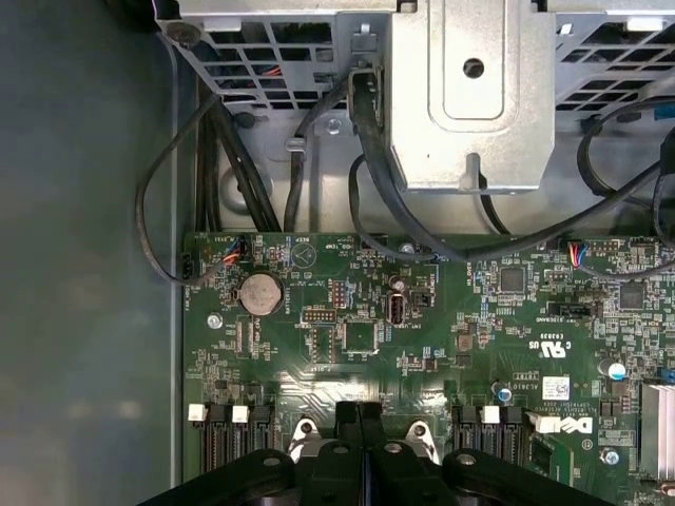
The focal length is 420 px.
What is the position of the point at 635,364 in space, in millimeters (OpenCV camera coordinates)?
(147, 52, 202)

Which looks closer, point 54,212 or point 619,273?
point 54,212

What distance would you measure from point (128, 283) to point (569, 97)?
207mm

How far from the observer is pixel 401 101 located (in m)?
0.12

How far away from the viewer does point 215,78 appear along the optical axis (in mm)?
174

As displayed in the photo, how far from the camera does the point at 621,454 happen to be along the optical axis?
0.20 meters

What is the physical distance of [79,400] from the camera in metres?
0.13

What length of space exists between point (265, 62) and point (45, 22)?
0.234ft

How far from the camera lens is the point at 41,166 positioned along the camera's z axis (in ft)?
0.37

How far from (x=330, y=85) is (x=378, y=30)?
0.164 feet

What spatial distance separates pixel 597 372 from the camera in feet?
0.67

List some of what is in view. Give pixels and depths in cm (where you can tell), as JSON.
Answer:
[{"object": "drive cage", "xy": [469, 95], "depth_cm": 12.3}, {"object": "cables", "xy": [379, 170]}]

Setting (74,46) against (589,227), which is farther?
(589,227)

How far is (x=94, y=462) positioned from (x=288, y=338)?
9.4 cm

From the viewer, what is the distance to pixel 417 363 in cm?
20.5

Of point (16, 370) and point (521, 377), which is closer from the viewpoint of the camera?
point (16, 370)

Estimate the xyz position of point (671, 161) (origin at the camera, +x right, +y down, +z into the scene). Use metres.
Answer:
(0.126, -0.036, 0.155)

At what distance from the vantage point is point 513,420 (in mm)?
188
